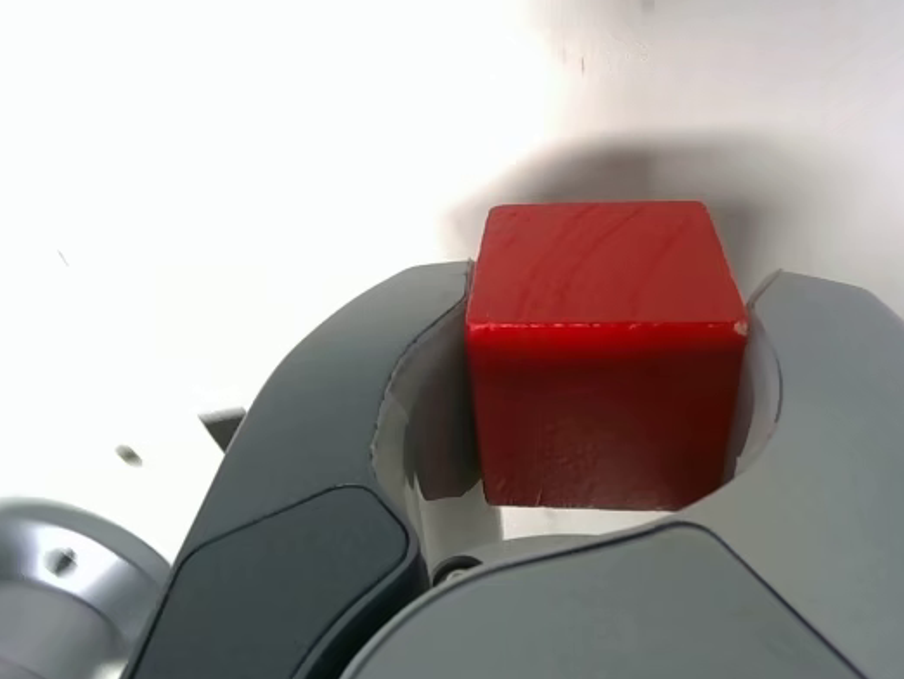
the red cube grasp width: 0.039 m
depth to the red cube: 0.095 m
